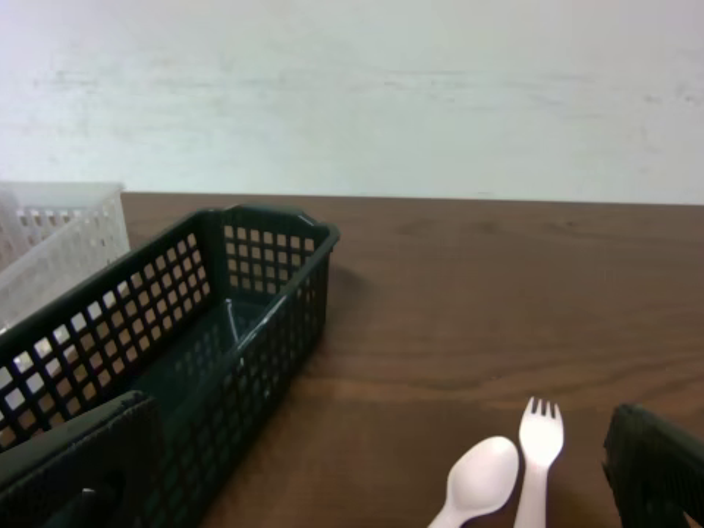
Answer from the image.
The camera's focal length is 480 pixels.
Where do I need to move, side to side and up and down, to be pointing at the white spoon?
Right: 2.3 in, then down: 5.9 in
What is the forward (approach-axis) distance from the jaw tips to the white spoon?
4.8 in
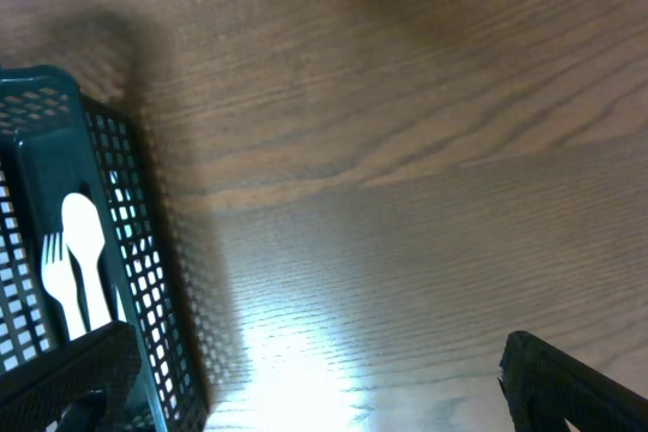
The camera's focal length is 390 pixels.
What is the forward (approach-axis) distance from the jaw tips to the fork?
7.2 in
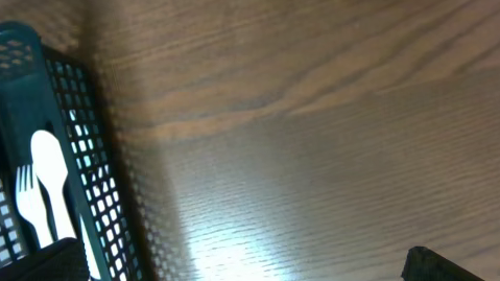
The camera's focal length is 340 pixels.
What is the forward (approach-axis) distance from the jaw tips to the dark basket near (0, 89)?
9.2 in
